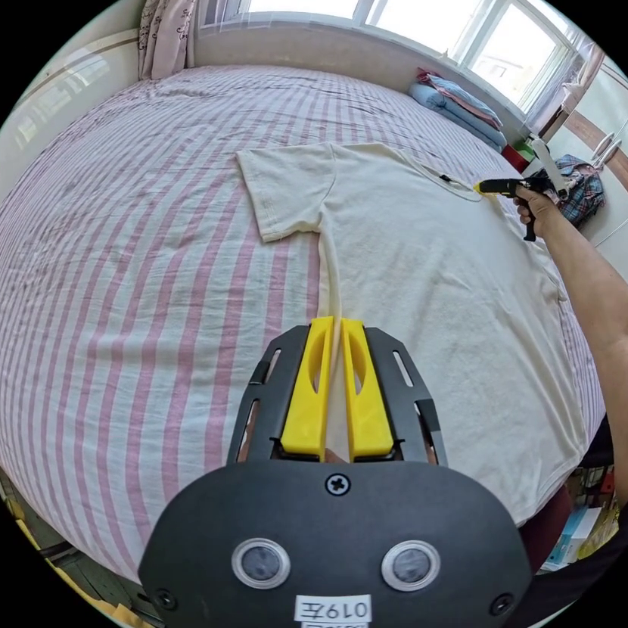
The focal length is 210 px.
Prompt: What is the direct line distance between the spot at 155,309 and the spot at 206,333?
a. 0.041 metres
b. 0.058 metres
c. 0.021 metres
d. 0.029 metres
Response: b. 0.058 metres

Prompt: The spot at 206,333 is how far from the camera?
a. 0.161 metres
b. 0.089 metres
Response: a. 0.161 metres

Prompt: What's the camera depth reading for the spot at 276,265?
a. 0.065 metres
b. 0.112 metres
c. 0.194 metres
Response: c. 0.194 metres

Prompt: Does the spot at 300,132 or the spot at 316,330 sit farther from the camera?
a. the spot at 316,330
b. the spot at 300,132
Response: b. the spot at 300,132

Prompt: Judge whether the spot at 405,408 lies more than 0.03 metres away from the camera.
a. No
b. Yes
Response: b. Yes

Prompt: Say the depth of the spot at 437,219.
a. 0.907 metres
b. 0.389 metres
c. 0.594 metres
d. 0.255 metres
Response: d. 0.255 metres

